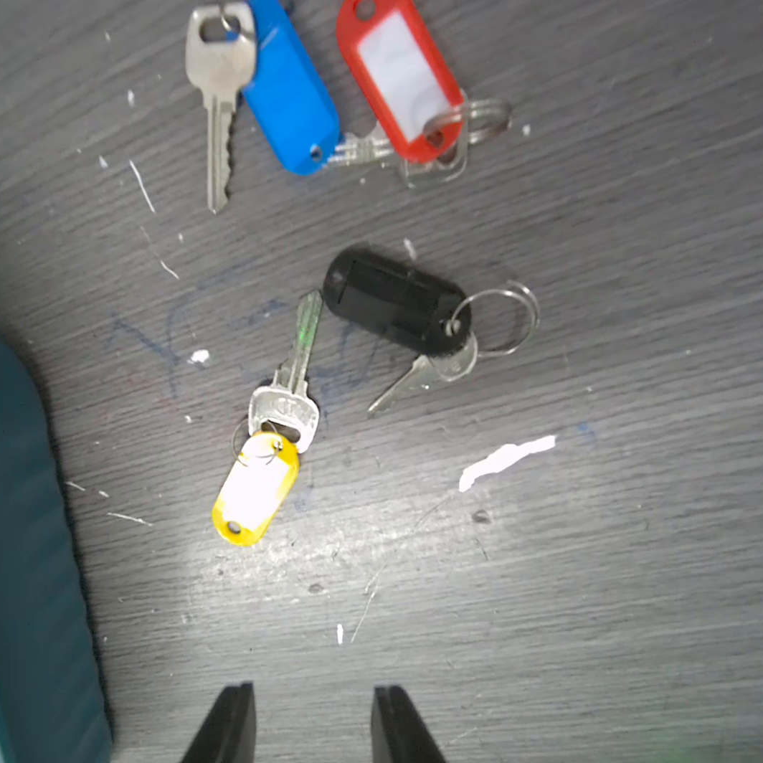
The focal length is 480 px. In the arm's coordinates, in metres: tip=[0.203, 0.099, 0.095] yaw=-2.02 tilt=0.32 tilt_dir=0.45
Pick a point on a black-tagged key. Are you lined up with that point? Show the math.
Black-tagged key: at (401, 302)
Where the gripper would land: (389, 515)
Gap right in the image ~ 0.001 m
Gap up in the image ~ 0.071 m
Image right, in the arm's axes = (cos(yaw), sin(yaw)) = (cos(-2.02), sin(-2.02)) = (-0.434, -0.901)
Image up, in the arm's axes = (-sin(yaw), cos(yaw)) = (0.901, -0.434)
Move = gap right * image right + gap up * image up = 0.001 * (-0.434, -0.901) + 0.071 * (0.901, -0.434) = (0.064, -0.032) m
Target = tip + move = (0.203, 0.099) + (0.064, -0.032) = (0.267, 0.067) m
Distance to move = sqrt(0.064**2 + (-0.032)**2) = 0.072 m
Lined up (within 0.02 m)? 0.072 >= 0.02, so no
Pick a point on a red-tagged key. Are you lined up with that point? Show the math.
Red-tagged key: at (401, 73)
Where the gripper would land: (389, 515)
Gap right in the image ~ -0.001 m
Gap up in the image ~ 0.129 m
Image right, in the arm's axes = (cos(yaw), sin(yaw)) = (cos(-2.02), sin(-2.02)) = (-0.434, -0.901)
Image up, in the arm's axes = (-sin(yaw), cos(yaw)) = (0.901, -0.434)
Move = gap right * image right + gap up * image up = -0.001 * (-0.434, -0.901) + 0.129 * (0.901, -0.434) = (0.117, -0.055) m
Target = tip + move = (0.203, 0.099) + (0.117, -0.055) = (0.320, 0.044) m
Distance to move = sqrt(0.117**2 + (-0.055)**2) = 0.129 m
Lined up (within 0.02 m)? 0.129 >= 0.02, so no
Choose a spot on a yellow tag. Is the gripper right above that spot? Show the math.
Yellow tag: at (263, 473)
Where the gripper would land: (389, 515)
Gap right in the image ~ -0.046 m
Gap up in the image ~ 0.012 m
Image right, in the arm's axes = (cos(yaw), sin(yaw)) = (cos(-2.02), sin(-2.02)) = (-0.434, -0.901)
Image up, in the arm's axes = (-sin(yaw), cos(yaw)) = (0.901, -0.434)
Move = gap right * image right + gap up * image up = -0.046 * (-0.434, -0.901) + 0.012 * (0.901, -0.434) = (0.031, 0.036) m
Target = tip + move = (0.203, 0.099) + (0.031, 0.036) = (0.234, 0.135) m
Distance to move = sqrt(0.031**2 + 0.036**2) = 0.048 m
Lined up (within 0.02 m)? 0.048 >= 0.02, so no
